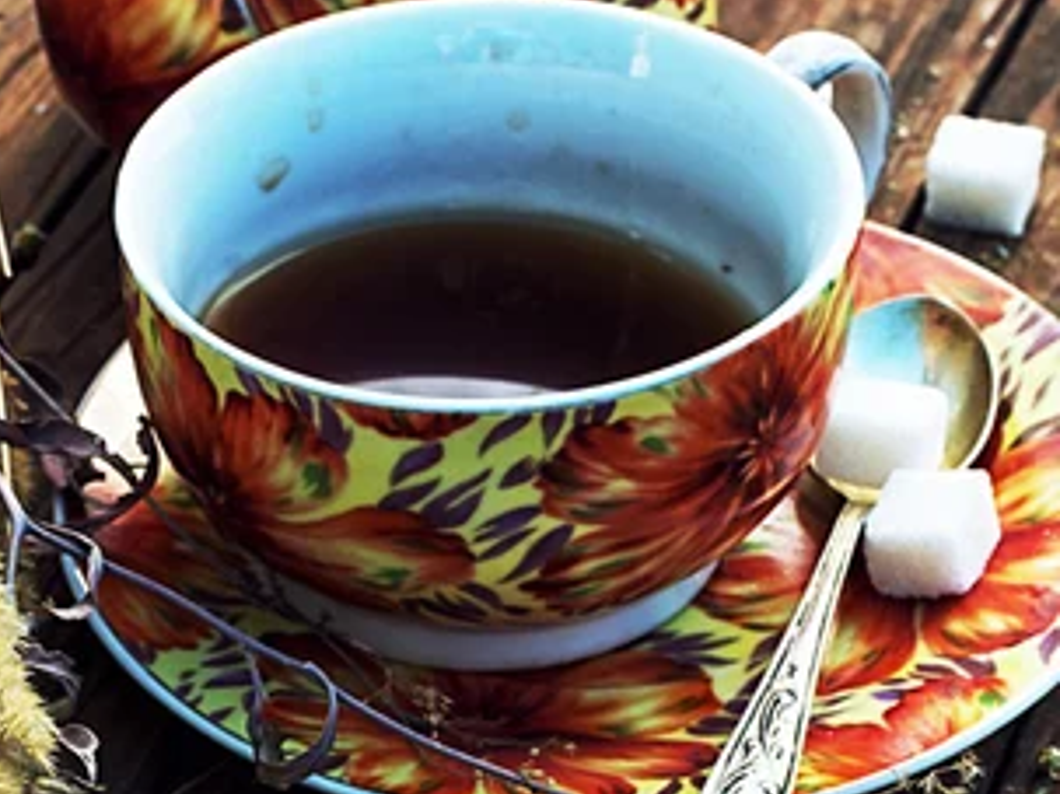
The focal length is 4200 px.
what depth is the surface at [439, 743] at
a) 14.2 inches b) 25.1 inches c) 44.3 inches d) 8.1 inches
b
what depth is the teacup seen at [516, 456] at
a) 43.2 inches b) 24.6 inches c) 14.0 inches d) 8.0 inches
b
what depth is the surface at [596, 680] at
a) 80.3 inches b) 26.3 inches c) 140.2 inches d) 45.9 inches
b
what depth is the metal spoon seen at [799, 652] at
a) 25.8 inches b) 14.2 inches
a
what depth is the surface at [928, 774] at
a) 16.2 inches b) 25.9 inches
b
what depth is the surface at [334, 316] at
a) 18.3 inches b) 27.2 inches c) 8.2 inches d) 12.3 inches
b
